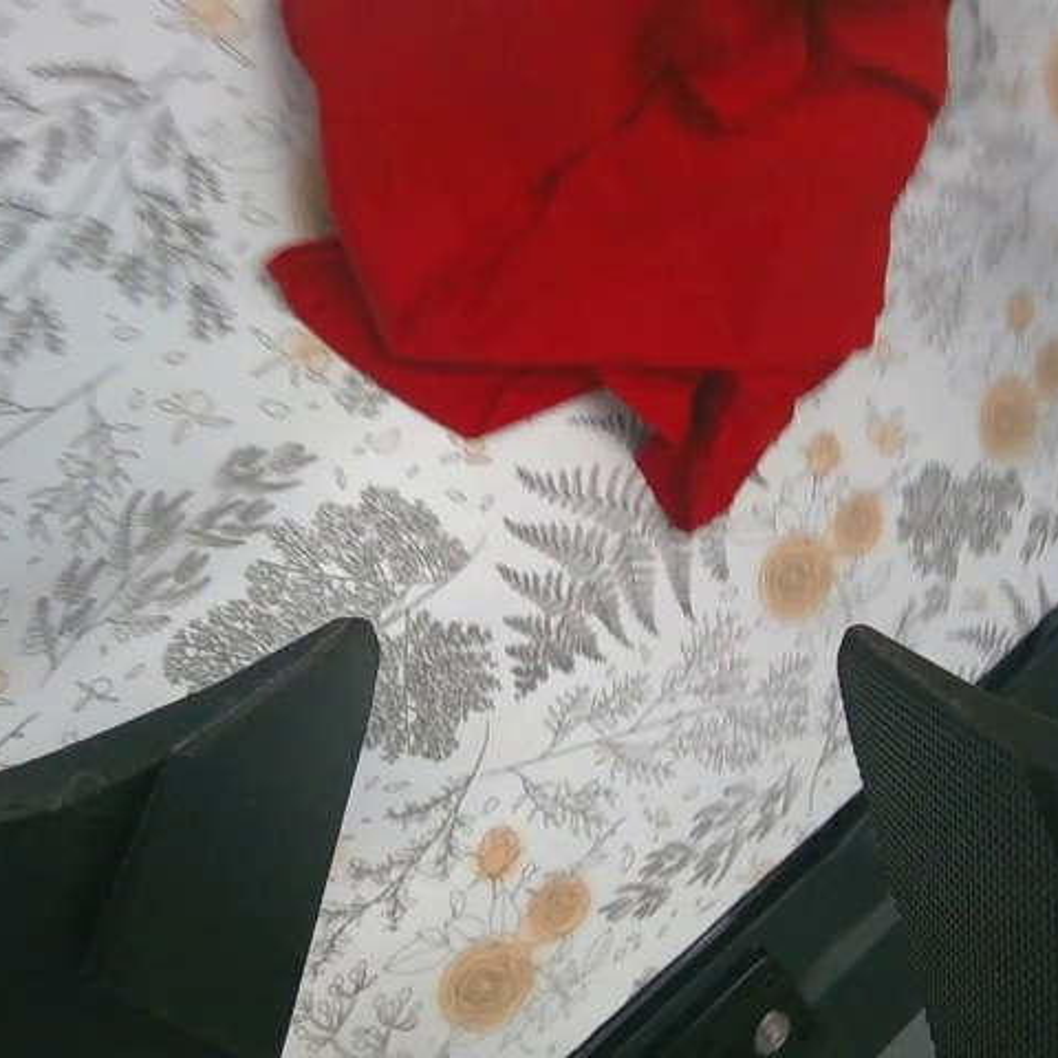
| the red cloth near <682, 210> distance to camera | 0.302 m |
